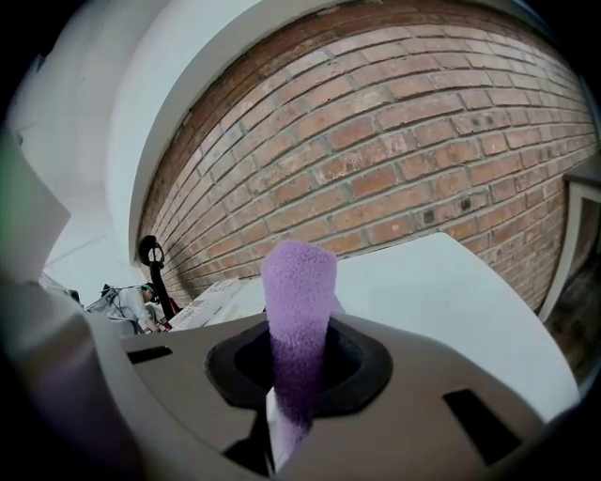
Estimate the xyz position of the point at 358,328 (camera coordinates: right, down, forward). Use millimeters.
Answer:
(30, 48, 66)

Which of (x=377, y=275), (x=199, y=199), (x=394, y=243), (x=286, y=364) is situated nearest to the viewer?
(x=286, y=364)

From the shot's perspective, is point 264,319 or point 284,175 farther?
point 284,175

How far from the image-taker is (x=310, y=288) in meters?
0.067

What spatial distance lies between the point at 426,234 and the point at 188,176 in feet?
2.701

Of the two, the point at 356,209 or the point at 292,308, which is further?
the point at 356,209

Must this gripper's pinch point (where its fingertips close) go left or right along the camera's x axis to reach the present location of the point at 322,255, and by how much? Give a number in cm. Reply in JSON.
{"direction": "right", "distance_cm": 1.8}

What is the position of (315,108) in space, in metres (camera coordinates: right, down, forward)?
(0.033, -0.304, 0.259)

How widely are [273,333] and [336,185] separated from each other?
1.035 feet

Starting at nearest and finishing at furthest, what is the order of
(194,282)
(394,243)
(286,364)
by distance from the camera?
(286,364), (394,243), (194,282)

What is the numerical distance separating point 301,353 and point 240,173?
44.7 cm

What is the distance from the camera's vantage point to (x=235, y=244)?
48.6 cm

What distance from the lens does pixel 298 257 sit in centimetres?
7.1

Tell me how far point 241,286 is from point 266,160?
42.6cm

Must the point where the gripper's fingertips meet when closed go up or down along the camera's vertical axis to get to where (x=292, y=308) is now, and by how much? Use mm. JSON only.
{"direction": "up", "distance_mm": 20}

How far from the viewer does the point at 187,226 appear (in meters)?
0.570

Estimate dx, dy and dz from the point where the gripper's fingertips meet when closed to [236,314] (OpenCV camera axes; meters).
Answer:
(-0.161, 0.138, 0.212)

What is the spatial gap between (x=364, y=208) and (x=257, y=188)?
0.289 m

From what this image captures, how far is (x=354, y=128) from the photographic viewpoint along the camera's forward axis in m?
0.253

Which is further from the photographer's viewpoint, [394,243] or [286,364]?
[394,243]

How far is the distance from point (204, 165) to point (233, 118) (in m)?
0.197

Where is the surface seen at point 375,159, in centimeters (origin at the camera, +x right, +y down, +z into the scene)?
(15.9, -17.4, 26.3)

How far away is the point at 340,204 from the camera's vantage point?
32.3 centimetres

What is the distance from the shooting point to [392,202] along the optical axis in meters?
0.282

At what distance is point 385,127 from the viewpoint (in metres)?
0.230

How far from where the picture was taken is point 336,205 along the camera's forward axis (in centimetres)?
32.7

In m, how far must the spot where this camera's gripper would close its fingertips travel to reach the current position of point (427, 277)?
0.213
